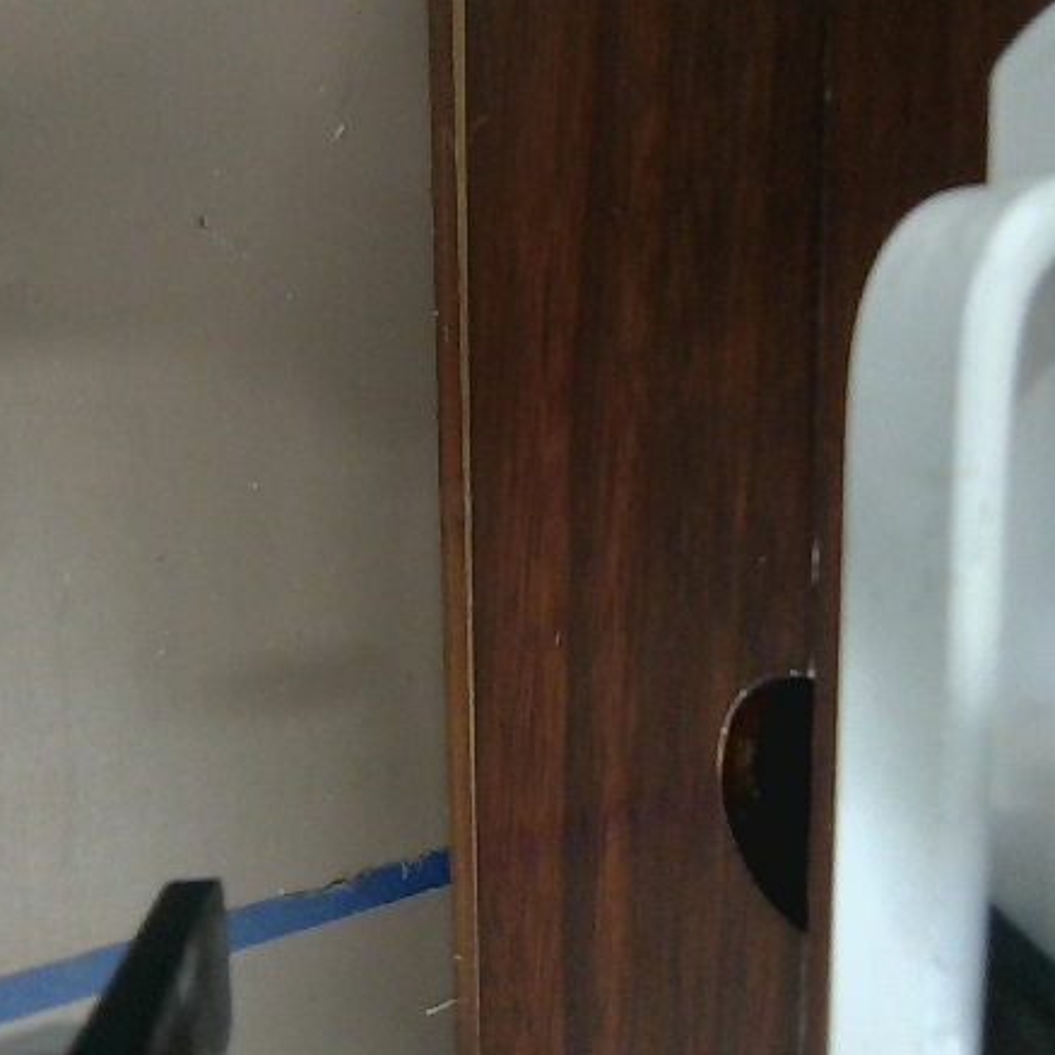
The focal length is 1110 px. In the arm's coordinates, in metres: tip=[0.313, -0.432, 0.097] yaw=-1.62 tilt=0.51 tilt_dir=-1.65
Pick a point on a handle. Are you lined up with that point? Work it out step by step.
Handle: pixel (909, 625)
Where the gripper would land: (311, 699)
Gap right in the image ≈ -0.005 m (as if seen from straight overhead; perspective puts the point's pixel right of the landing spot)
Gap up in the image ≈ 0.053 m
Image right, in the arm's axes = (cos(yaw), sin(yaw)) = (cos(-1.62), sin(-1.62)) = (-0.049, -0.999)
Image up, in the arm's axes = (-sin(yaw), cos(yaw)) = (0.999, -0.049)
Move = gap right × image right + gap up × image up = -0.005 × (-0.049, -0.999) + 0.053 × (0.999, -0.049) = (0.053, 0.002) m
New position = tip + move = (0.313, -0.432) + (0.053, 0.002) = (0.366, -0.430) m
Distance to move = √(0.053² + 0.002²) = 0.053 m
Lined up (within 0.02 m)? 0.053 ≥ 0.02, so no
